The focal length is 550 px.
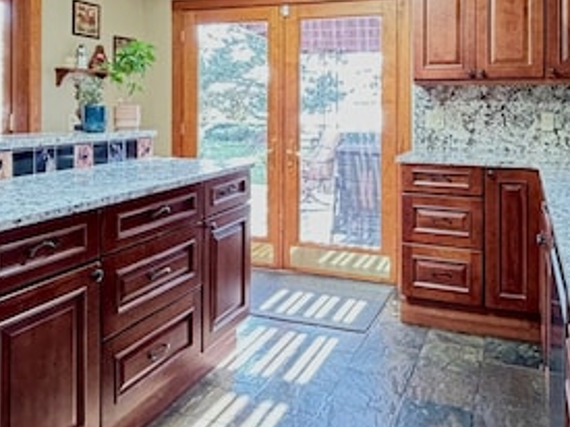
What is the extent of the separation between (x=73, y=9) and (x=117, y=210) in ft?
8.20

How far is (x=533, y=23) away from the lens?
3.06 metres

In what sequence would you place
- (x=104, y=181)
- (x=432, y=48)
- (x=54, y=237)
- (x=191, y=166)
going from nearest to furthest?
(x=54, y=237), (x=104, y=181), (x=191, y=166), (x=432, y=48)

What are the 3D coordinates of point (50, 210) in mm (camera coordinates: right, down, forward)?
(-695, -26, 1711)

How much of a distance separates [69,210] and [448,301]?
2.27m

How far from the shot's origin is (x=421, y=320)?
3.36 metres

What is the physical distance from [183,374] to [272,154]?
211cm

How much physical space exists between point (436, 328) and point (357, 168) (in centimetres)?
129

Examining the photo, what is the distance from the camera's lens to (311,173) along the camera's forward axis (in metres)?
4.22

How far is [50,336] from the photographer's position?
181 centimetres

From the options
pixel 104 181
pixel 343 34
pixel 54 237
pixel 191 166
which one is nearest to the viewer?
pixel 54 237

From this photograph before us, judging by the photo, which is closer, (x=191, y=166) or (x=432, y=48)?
(x=191, y=166)

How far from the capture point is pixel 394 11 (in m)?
3.70

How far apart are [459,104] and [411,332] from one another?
5.17ft

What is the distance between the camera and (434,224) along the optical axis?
3.24m

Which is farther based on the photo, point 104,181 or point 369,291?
point 369,291

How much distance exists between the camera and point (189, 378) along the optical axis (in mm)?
2637

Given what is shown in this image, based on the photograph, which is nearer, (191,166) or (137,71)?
(191,166)

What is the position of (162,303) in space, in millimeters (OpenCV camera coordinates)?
(-483, 338, 2336)

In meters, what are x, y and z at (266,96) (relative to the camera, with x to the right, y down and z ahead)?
(-0.14, -0.95, 4.26)

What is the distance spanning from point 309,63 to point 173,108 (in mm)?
1258

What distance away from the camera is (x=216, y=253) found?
8.83 ft

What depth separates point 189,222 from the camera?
2459 mm
